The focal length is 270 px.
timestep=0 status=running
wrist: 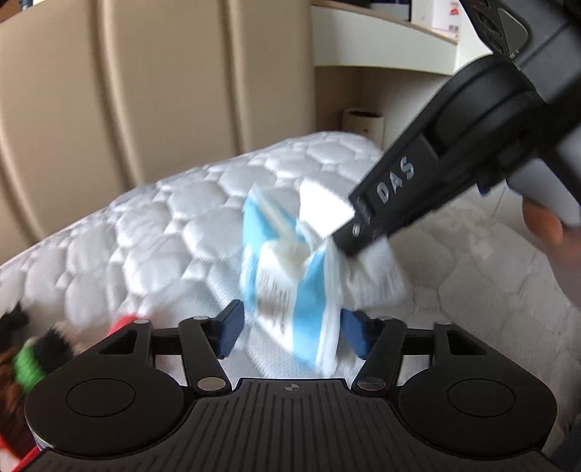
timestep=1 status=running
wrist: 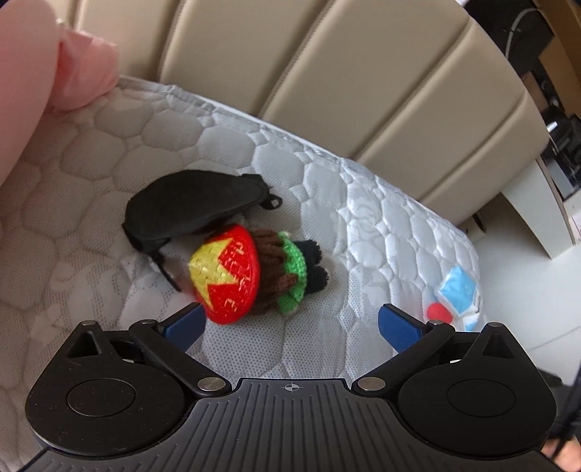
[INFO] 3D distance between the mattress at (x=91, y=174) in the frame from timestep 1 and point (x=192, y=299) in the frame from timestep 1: 15.5 centimeters
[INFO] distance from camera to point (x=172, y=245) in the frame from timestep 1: 21.1 centimeters
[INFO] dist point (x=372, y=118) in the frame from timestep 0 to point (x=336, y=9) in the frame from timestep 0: 82.9 centimeters
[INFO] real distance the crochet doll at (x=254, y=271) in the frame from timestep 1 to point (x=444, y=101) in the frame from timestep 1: 39.0 centimeters
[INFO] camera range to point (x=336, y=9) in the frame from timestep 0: 44.6 centimeters
